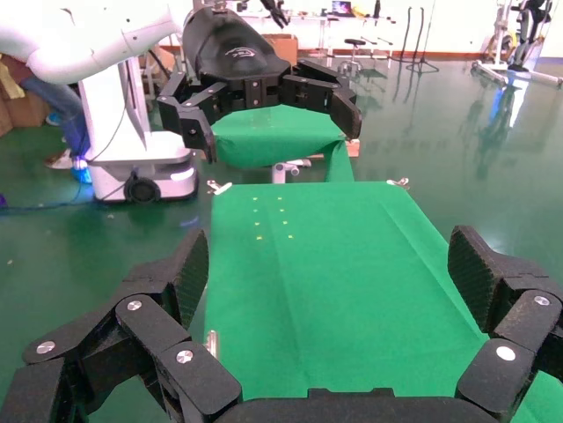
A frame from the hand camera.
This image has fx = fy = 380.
Prompt: What distance separates the spot at (262, 248) from the camera?
Response: The spot at (262, 248) has a depth from the camera of 91 cm.

Prompt: So how far is the spot at (54, 171) from the spot at (262, 248)?
Response: Measured point to point, the spot at (54, 171) and the spot at (262, 248) are 213 cm apart.

Prompt: For this image, is the spot at (424, 388) less than 40 cm away from the camera?
Response: No.

